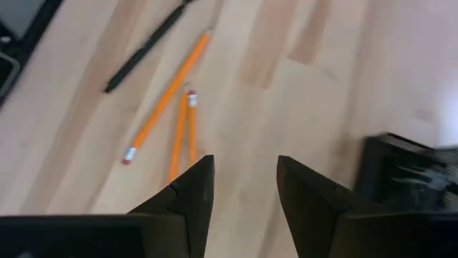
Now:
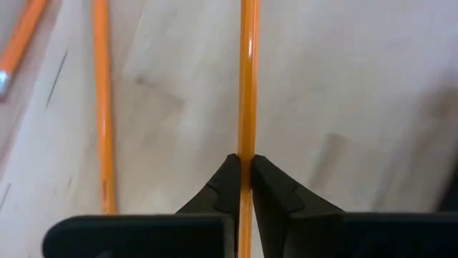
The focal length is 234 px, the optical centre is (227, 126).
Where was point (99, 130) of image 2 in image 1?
[159, 167]
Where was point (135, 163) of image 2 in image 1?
hidden
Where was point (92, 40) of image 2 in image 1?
[157, 119]
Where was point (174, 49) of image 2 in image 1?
[200, 123]
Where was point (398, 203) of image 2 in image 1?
hidden
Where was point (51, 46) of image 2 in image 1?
[135, 123]
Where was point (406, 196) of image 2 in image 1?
hidden
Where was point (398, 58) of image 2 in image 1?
[315, 124]
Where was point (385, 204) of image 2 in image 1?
hidden
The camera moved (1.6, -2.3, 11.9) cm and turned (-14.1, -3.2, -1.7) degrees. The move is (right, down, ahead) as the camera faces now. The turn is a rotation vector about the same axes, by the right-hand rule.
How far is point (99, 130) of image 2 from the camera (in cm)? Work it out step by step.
In image 1: (159, 167)
Lens distortion: small
With the camera's turn undone = (159, 167) rotated by (14.1, 3.2, 1.7) degrees = (173, 107)
Parallax in x = 173 − 99 = 74 px
Pixels from centre = 173 − 227 = -54 px
Depth = (focal length × move right − pixels from centre × move ahead) / parallax = (234 × 1.6 − (-54) × 11.9) / 74 = (374.4 − (-642.6)) / 74 = 1017 / 74 = 13.7 cm
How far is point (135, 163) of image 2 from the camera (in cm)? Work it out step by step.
In image 1: hidden, so can't triangulate
Depth ≈ 13.8 cm
